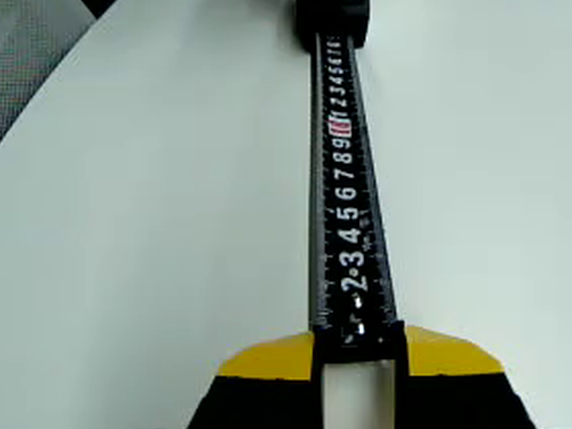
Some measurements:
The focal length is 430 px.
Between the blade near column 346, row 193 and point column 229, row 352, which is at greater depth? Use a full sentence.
When the blade near column 346, row 193 and point column 229, row 352 are compared by camera distance, the farther is the blade near column 346, row 193.
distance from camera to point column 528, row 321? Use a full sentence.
Point column 528, row 321 lies at roughly 0.125 m from the camera.
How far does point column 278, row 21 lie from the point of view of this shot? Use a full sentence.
Seen from the camera, point column 278, row 21 lies at a depth of 0.294 m.
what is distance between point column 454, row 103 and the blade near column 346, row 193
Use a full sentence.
The straight-line distance between point column 454, row 103 and the blade near column 346, row 193 is 0.086 m.
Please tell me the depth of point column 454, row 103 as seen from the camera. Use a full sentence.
Point column 454, row 103 appears at a camera distance of 0.201 m.
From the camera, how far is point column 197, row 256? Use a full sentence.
Point column 197, row 256 lies at roughly 0.171 m from the camera.
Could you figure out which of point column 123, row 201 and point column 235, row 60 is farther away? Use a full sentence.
Depth comparison of point column 123, row 201 and point column 235, row 60: the farther is point column 235, row 60.
